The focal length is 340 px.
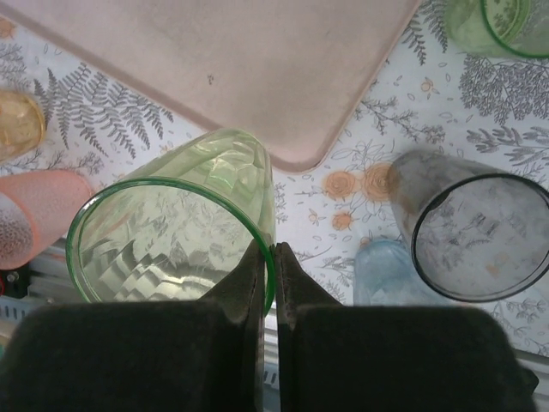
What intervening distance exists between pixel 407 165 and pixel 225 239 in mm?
181

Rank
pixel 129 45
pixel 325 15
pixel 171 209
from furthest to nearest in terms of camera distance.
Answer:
1. pixel 129 45
2. pixel 325 15
3. pixel 171 209

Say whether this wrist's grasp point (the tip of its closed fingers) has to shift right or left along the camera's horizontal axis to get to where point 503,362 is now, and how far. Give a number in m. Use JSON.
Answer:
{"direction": "right", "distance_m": 0.023}

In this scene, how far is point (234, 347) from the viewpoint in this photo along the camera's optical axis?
4.8cm

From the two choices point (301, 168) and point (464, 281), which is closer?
point (464, 281)

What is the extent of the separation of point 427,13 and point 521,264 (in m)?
0.21

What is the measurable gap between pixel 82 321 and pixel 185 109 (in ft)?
1.02

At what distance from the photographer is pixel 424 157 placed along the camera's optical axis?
0.28 metres

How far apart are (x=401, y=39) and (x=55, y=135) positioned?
1.144ft

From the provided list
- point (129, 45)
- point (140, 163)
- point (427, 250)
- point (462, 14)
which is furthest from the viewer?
point (140, 163)

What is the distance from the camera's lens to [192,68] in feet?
1.01

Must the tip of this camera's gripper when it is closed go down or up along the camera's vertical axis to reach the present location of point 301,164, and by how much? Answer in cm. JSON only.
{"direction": "up", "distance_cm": 5.8}

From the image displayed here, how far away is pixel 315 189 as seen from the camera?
1.108 feet

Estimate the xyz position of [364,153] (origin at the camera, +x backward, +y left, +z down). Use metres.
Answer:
(-0.321, -0.085, -0.049)

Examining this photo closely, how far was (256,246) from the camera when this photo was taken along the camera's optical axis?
0.13m

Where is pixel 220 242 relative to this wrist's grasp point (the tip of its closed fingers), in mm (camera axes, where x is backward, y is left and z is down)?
(-28, 27, 1)

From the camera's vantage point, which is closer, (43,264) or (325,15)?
(325,15)

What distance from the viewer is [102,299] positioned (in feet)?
0.47

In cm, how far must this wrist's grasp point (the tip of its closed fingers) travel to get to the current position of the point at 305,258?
22.2

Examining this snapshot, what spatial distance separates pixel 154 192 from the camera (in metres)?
0.17

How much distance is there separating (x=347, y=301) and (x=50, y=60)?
0.39 m

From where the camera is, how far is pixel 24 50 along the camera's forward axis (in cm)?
32.1

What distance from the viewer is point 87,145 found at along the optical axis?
347 mm

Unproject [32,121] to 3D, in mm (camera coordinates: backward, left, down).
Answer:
(-325, 238, -81)

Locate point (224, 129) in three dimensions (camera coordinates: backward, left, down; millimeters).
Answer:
(-296, 46, -66)

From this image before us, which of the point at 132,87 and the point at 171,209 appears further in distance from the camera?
the point at 132,87

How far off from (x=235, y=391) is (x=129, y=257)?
0.12 metres
